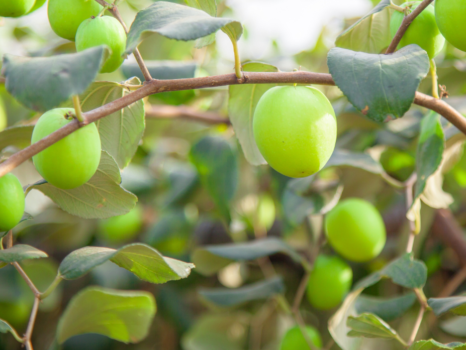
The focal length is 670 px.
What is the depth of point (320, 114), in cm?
28.5
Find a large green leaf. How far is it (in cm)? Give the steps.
Position in the image: (246, 111)
Edges: (246, 159), (251, 61)
Span in pixels = √((251 − 246)² + (159 − 61)²) = 98 px
Actual span ≈ 5.1 cm
Distance = focal length × actual span / span in pixels = 670 × 5.1 / 98 = 34.9 cm
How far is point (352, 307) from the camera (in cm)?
37.8
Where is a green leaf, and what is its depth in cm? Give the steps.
Position in the image: (177, 24)
Edges: (130, 26), (239, 24)
Span in pixels = √((239 − 130)² + (26 − 24)²) = 109 px
Actual span ≈ 4.3 cm
Distance = focal length × actual span / span in pixels = 670 × 4.3 / 109 = 26.4 cm
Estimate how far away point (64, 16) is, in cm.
29.9
